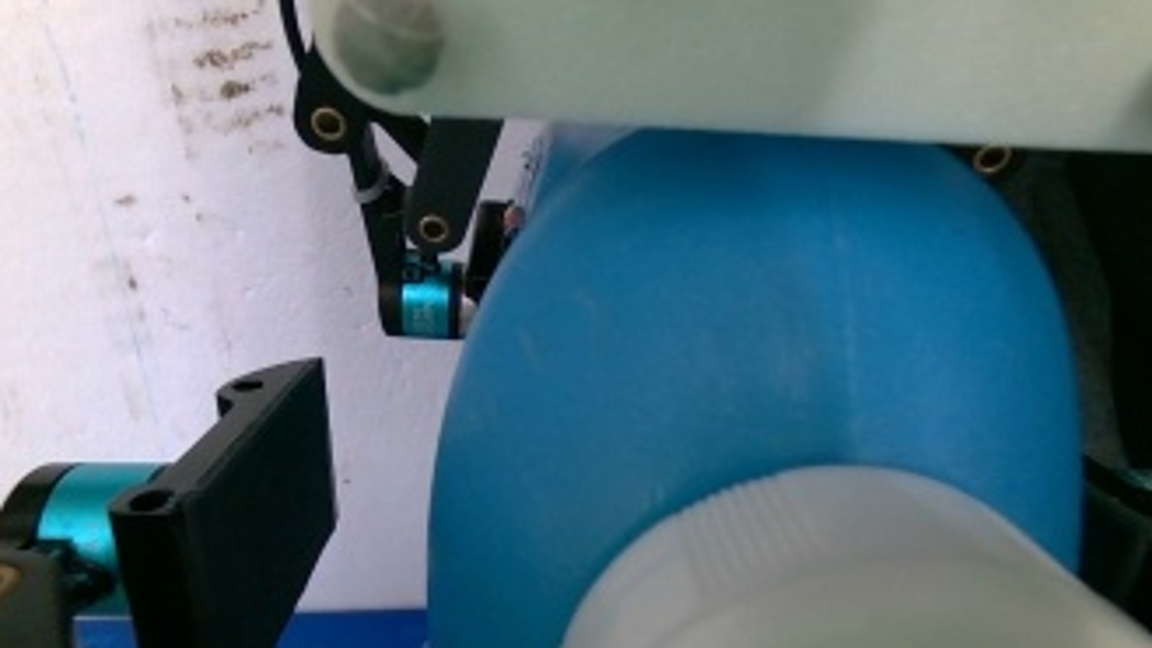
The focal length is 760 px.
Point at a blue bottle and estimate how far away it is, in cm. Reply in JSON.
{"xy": [772, 309], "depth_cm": 6.7}
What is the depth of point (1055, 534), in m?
0.070
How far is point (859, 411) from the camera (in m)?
0.065
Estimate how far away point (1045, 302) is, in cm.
7.2
